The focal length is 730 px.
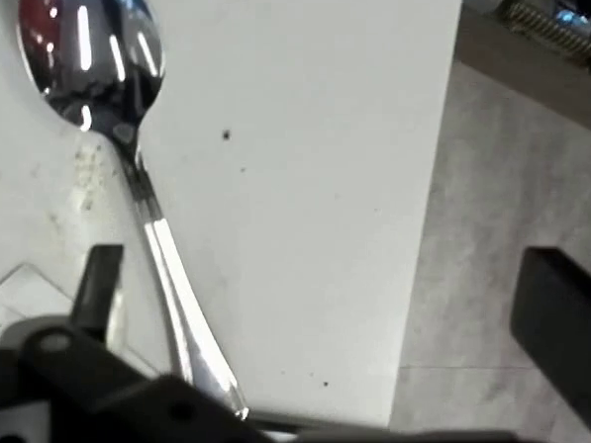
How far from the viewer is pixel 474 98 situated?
48.59 inches

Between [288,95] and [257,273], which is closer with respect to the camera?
[288,95]

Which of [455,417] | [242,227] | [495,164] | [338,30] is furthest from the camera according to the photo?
[455,417]

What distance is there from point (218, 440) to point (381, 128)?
18.4 centimetres

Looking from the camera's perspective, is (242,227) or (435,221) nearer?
(242,227)

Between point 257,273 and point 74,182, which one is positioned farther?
point 257,273

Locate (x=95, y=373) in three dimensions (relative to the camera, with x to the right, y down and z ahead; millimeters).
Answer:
(-30, 23, 107)

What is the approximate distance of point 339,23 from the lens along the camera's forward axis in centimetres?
24.0

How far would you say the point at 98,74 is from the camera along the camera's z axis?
0.747 ft

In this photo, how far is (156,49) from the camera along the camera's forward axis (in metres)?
0.233

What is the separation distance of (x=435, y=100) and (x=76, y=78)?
0.397 feet

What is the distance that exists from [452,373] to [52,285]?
4.247 ft

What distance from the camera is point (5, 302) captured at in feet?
0.856

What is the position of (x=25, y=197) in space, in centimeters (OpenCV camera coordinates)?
(-9.5, -0.8, 24.6)

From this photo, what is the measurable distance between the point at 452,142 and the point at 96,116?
3.552 feet

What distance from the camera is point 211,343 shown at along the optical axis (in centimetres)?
28.3

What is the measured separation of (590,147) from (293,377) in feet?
3.761

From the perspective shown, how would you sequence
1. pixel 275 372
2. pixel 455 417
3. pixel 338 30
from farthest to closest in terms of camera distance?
pixel 455 417 > pixel 275 372 > pixel 338 30

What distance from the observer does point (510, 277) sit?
1.402 meters

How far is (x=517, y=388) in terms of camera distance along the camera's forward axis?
150.5 cm

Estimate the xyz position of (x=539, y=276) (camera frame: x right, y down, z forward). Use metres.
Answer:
(0.050, 0.011, 0.162)

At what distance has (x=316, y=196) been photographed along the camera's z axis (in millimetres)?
264

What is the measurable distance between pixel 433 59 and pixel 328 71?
3.5 cm
